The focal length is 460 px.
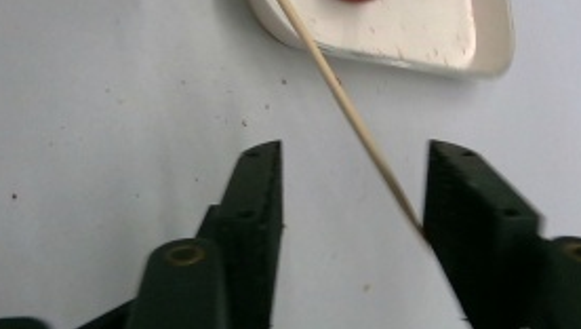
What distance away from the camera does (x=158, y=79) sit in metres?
0.137

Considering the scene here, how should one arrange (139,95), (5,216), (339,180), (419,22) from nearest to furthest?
1. (5,216)
2. (139,95)
3. (339,180)
4. (419,22)

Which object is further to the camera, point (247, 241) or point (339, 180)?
point (339, 180)

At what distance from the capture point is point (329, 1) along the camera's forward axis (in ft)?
0.577

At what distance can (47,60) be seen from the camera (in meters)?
0.121

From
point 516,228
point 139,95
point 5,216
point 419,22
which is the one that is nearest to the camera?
point 516,228

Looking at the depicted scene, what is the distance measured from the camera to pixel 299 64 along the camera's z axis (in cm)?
16.8

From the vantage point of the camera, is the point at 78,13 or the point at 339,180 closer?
the point at 78,13

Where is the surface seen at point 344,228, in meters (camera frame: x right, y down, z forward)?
(0.020, 0.024, 0.171)

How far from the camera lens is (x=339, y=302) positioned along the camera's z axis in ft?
0.542

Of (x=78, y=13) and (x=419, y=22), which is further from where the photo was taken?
(x=419, y=22)

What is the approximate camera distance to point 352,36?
180mm

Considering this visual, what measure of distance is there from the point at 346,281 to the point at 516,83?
16.5 centimetres

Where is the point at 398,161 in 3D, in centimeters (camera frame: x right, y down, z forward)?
(4.6, -0.1, 19.1)

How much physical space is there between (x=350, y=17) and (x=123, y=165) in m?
0.105

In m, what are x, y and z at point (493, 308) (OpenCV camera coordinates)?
(0.034, 0.024, 0.074)

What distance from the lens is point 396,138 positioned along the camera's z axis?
7.56 inches

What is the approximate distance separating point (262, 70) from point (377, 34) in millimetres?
60

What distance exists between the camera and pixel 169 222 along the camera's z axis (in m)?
0.134

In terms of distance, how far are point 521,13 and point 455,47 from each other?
0.273ft

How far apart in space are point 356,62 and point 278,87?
4.1 cm

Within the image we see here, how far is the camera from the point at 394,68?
197mm
